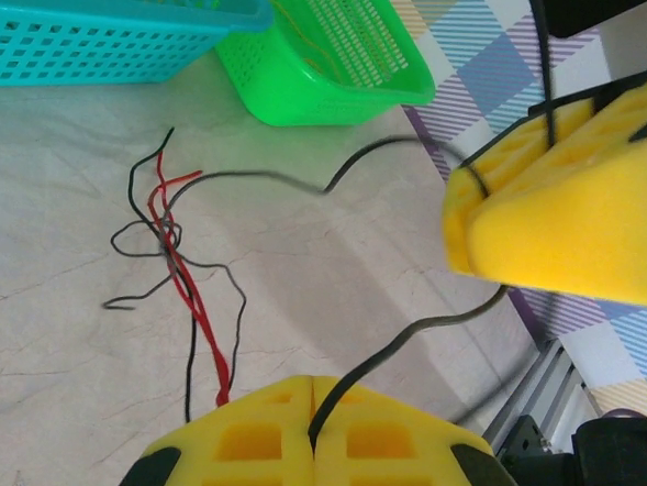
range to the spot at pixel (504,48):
0.640 m
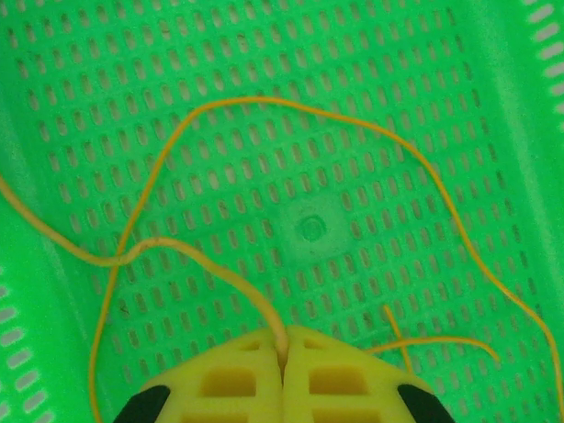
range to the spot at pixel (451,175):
0.146 m
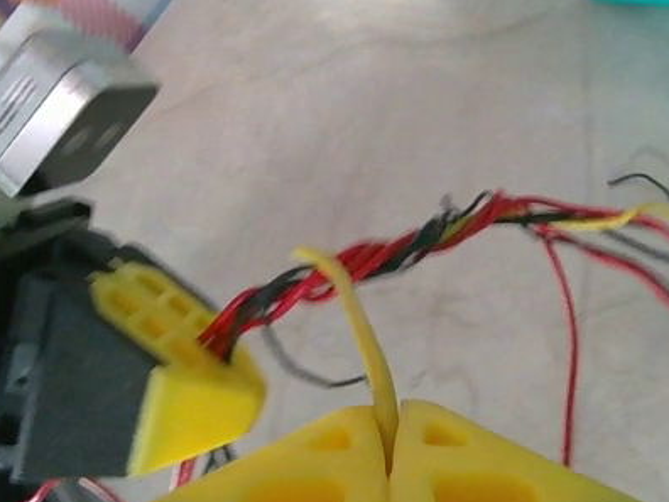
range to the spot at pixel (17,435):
0.207 m
